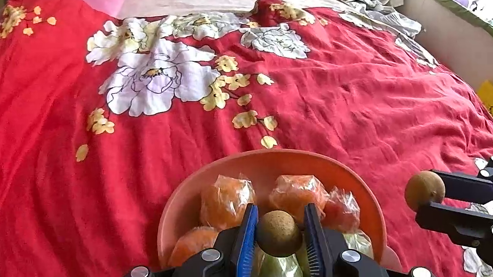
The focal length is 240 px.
Judging by the photo, is the small round brown fruit at x=278, y=233 more to the left or more to the right than the orange bowl at x=188, y=201? Return JSON.
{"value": "right"}

To reach the orange bowl at x=188, y=201, which is stationary, would the small round brown fruit at x=278, y=233 move closer to the camera or farther from the camera? Return JSON.
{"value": "farther"}

Is the small round brown fruit at x=278, y=233 broader than 1 cm? Return JSON.
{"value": true}

